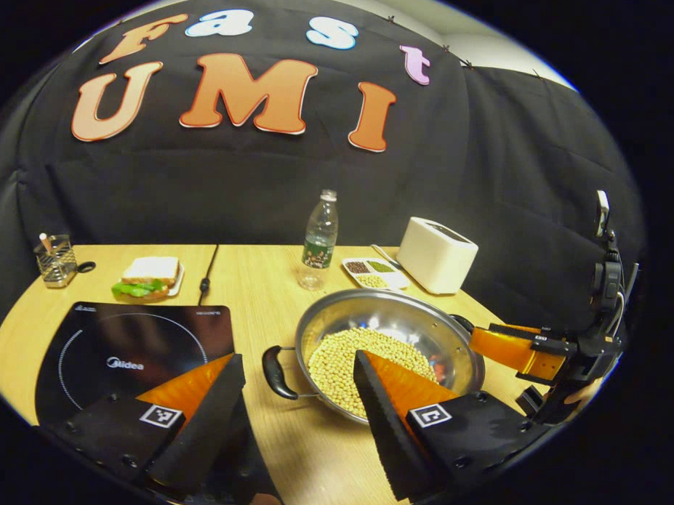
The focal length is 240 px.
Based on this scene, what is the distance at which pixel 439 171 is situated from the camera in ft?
3.001

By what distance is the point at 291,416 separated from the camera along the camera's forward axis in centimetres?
20.1

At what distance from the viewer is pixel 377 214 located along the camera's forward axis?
2.908ft

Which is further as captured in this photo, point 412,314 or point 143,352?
point 412,314

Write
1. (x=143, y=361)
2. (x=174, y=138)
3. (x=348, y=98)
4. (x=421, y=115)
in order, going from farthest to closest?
(x=421, y=115)
(x=348, y=98)
(x=174, y=138)
(x=143, y=361)

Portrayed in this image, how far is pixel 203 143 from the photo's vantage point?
0.500 m

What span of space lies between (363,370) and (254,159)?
65.9cm

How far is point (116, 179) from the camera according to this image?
407mm

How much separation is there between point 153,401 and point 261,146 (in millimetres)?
689

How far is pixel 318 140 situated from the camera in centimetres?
64.8

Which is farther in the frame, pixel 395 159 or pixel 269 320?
pixel 395 159

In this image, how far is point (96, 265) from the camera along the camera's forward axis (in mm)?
331

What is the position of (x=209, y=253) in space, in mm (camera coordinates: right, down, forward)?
(-330, 3, 538)

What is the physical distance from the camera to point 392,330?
0.386 metres

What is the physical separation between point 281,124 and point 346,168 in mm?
272

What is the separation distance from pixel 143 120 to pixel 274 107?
387 millimetres

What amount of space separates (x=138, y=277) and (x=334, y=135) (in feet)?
2.270

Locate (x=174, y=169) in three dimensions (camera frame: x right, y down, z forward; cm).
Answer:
(-43.9, -27.3, 49.5)

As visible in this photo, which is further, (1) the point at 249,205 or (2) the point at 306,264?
(1) the point at 249,205

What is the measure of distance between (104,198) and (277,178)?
1.840ft

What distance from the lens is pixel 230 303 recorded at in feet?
1.248

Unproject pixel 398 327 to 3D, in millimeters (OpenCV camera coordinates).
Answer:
(113, 149, 387)

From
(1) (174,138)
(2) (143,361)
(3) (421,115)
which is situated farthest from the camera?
(3) (421,115)
